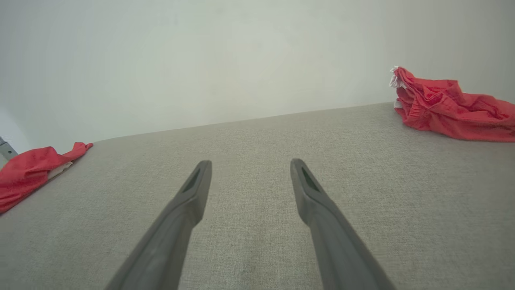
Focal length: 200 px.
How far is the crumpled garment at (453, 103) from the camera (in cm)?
24.5
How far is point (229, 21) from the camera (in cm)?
50.4
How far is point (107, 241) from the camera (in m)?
0.223
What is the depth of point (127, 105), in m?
0.682
